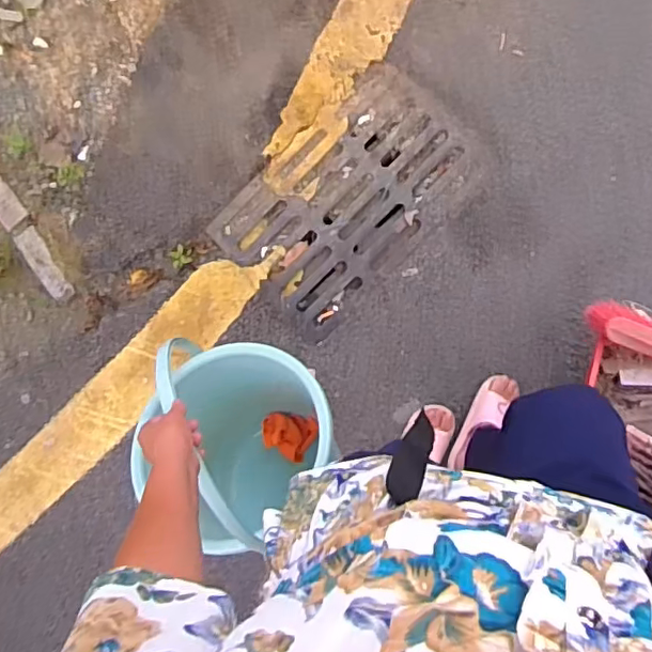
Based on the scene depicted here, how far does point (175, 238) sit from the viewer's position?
1.466 meters

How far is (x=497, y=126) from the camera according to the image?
1.412 metres

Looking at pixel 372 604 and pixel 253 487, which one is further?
pixel 253 487

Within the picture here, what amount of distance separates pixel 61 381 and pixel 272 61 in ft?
3.056

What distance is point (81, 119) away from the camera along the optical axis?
4.928ft

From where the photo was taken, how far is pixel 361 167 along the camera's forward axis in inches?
57.99

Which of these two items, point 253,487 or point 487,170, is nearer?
point 253,487

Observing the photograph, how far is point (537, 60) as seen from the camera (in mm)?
1387

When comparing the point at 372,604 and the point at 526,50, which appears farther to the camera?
the point at 526,50

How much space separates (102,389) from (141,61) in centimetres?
79.8

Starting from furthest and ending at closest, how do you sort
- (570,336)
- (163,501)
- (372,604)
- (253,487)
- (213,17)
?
1. (213,17)
2. (570,336)
3. (253,487)
4. (163,501)
5. (372,604)

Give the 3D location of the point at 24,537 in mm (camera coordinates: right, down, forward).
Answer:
(-722, 505, 1476)

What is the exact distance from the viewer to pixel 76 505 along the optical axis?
1.477 metres

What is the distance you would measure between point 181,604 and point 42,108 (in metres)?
1.490

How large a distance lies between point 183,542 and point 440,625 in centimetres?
34.5

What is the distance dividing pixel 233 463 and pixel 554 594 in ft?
3.041

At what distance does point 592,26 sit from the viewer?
1371mm

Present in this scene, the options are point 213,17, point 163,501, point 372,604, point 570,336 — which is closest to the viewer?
point 372,604

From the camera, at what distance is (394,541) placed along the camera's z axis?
32.0 cm

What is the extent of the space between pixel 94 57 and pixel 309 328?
2.774ft

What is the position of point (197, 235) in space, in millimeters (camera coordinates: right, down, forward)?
(-310, -217, 1484)

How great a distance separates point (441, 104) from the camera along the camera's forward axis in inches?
56.86

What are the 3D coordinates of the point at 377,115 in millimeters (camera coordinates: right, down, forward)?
(123, -500, 1469)
